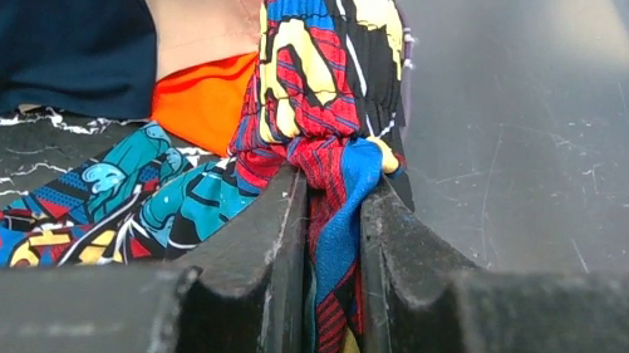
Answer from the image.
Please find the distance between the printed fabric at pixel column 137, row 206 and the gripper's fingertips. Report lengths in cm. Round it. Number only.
36

